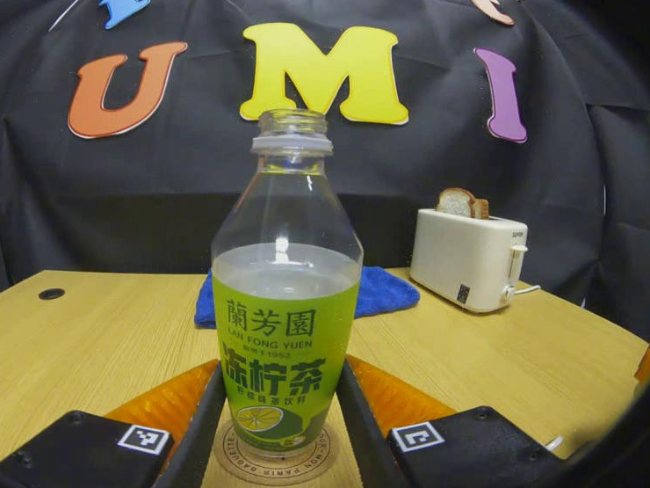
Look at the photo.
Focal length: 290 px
1. What's the range from the camera to the spot at pixel (61, 306) (cm)? Format: JSON
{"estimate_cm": 27.8}
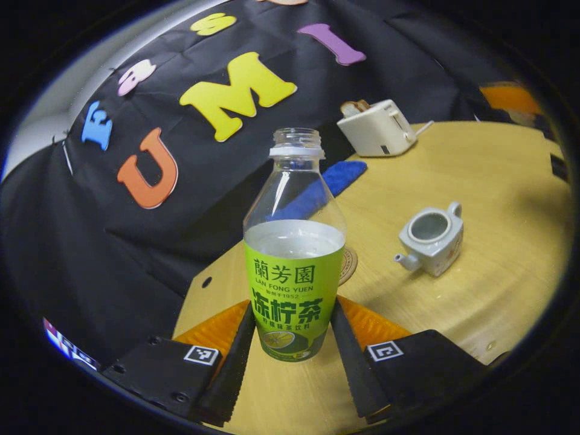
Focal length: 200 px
2. What's the range from the camera to the spot at pixel (318, 208) (cm)? Format: JSON
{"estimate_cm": 9.9}
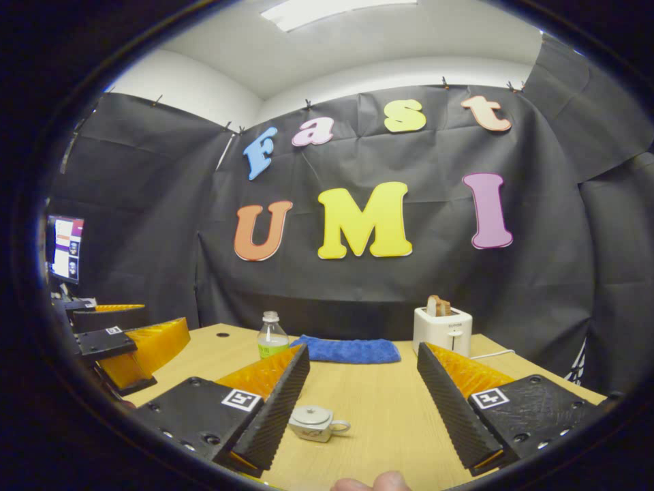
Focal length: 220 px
3. What's the range from the camera to the spot at pixel (499, 163) (cm)? Format: JSON
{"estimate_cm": 56.6}
